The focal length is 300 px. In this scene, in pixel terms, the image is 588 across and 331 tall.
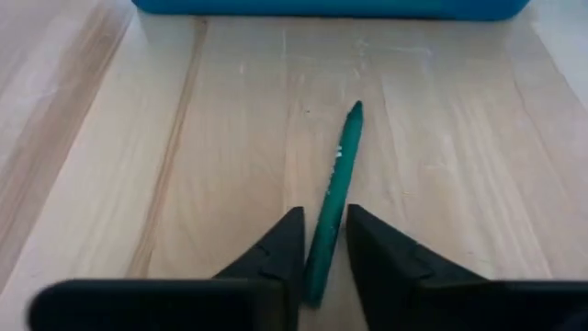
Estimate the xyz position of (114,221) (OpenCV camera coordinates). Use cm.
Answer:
(-5.6, 1.7, 9.2)

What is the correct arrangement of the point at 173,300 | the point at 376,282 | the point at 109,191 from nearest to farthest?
the point at 173,300
the point at 376,282
the point at 109,191

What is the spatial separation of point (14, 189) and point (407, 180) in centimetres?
12.7

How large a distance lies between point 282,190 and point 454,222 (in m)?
0.051

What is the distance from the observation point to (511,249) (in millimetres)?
81

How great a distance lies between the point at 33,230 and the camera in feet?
0.297

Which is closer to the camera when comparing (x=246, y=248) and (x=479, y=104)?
(x=246, y=248)

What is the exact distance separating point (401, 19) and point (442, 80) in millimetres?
48

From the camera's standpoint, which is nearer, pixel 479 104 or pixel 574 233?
pixel 574 233

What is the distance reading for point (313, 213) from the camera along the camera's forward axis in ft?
0.284

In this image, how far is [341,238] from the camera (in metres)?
0.084

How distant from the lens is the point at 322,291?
0.076 m

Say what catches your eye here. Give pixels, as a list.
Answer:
- green crayon [339, 175]

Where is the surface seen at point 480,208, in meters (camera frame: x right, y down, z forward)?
(0.055, 0.012, 0.087)

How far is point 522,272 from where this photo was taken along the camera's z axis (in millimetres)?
80

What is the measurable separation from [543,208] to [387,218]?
0.046 meters

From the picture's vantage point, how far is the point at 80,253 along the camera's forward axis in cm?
8.8

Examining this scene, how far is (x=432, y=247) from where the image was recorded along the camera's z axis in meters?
0.084
